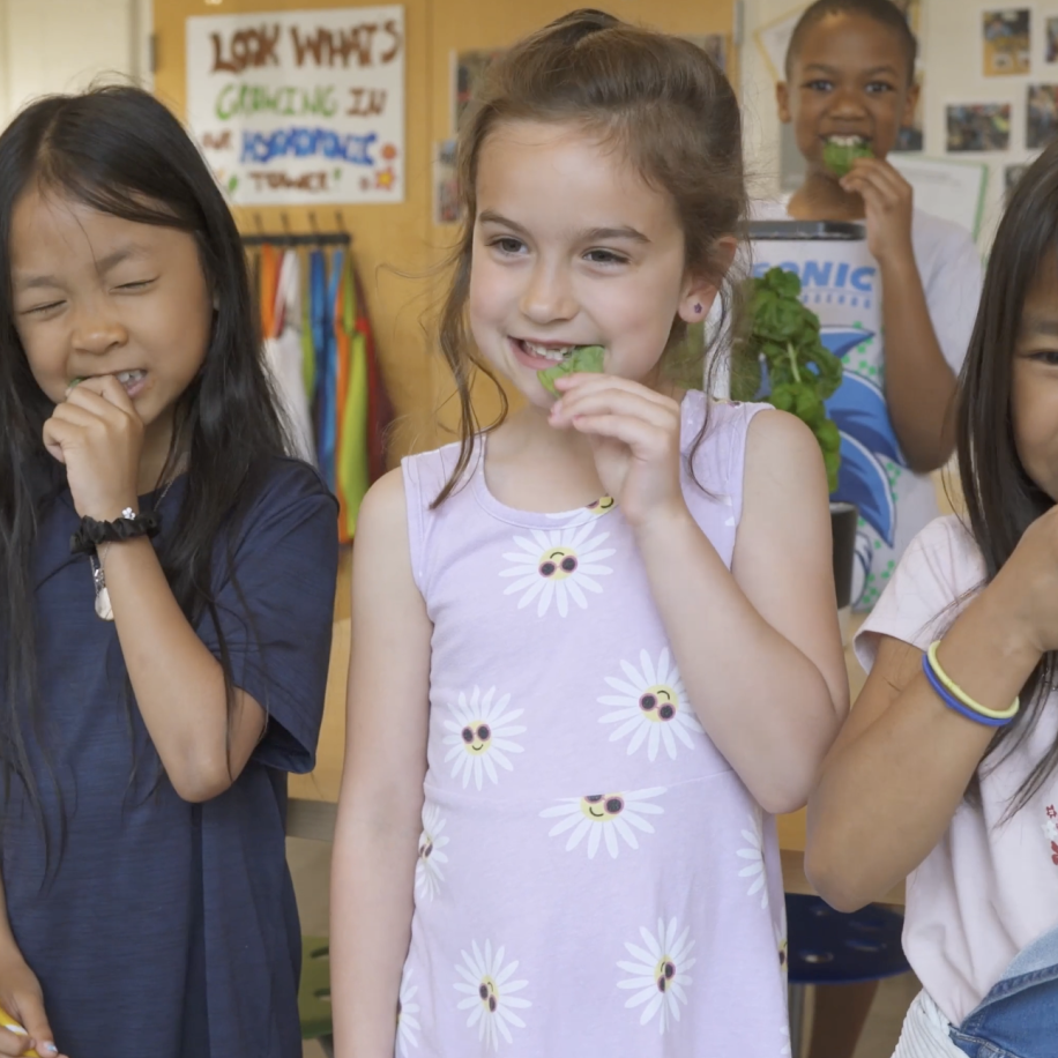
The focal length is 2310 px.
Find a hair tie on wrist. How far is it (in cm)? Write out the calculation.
Position in the image: (962, 697)
Opposite edges: (923, 664), (1003, 724)
Size in pixels = sqrt((1003 - 923)^2 + (724 - 664)^2) = 100 px
Real size ≈ 6.0 cm
Depth = focal length * real size / size in pixels = 2310 * 6.0 / 100 = 138.6 cm
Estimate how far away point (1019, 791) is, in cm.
141.7
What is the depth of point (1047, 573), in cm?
135.9
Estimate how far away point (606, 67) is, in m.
1.476
